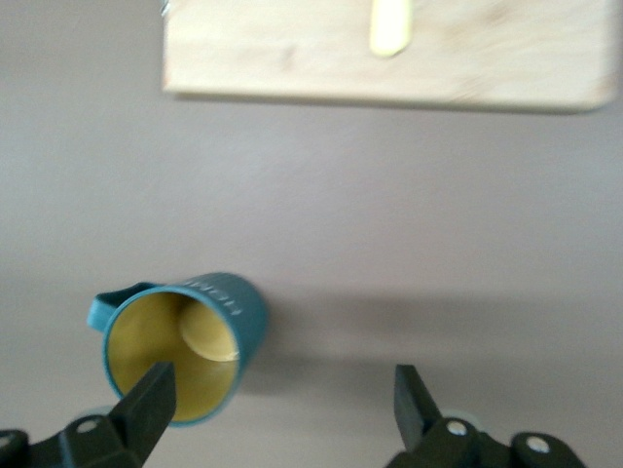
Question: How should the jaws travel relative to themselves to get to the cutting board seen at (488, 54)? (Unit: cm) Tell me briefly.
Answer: Should be 14.4 cm right, 18.2 cm up and 13.9 cm forward.

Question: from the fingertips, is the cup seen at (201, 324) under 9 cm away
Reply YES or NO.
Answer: NO

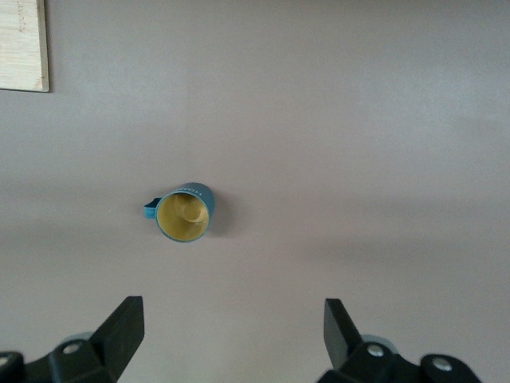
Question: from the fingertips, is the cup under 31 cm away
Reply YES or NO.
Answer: NO

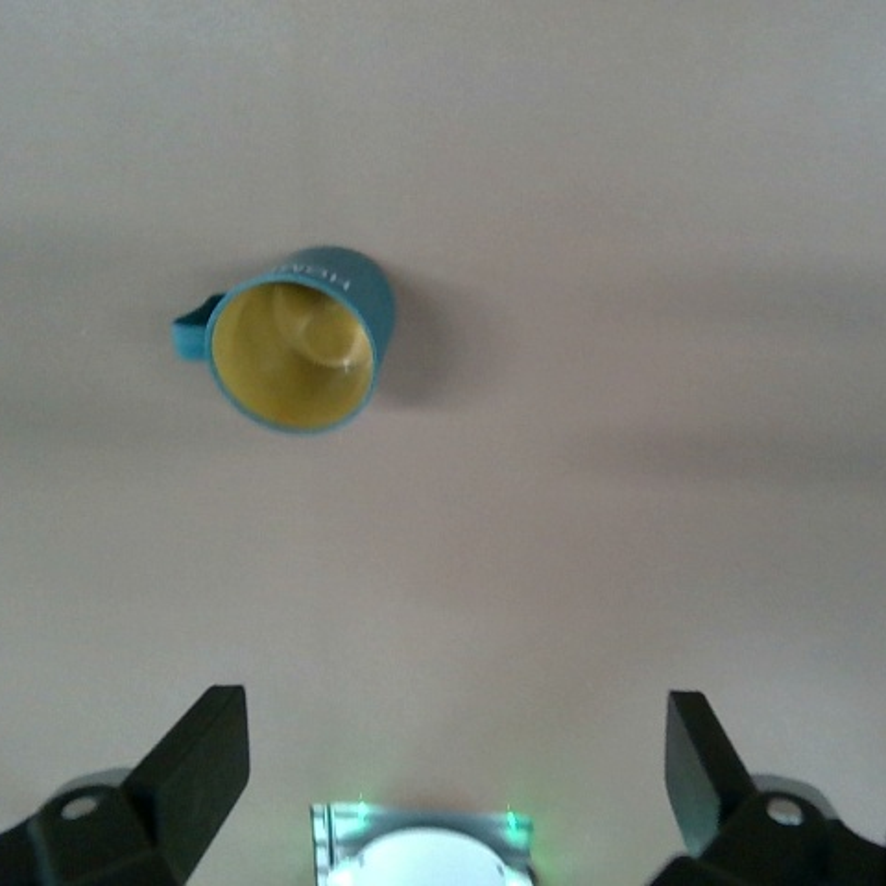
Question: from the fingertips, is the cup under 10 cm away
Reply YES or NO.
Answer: NO

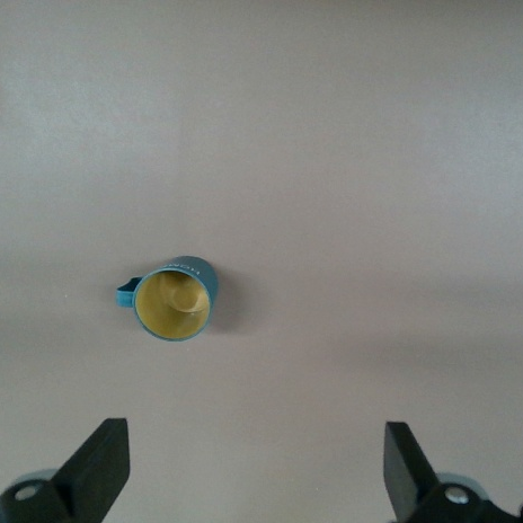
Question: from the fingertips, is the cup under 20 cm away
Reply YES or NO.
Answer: NO

